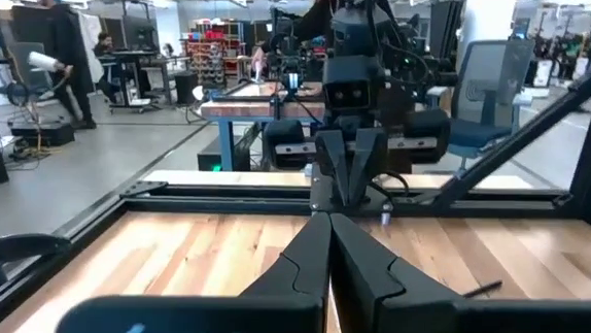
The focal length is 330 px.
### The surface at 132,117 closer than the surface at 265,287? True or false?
False

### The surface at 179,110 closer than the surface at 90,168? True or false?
False

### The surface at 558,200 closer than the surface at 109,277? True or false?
False

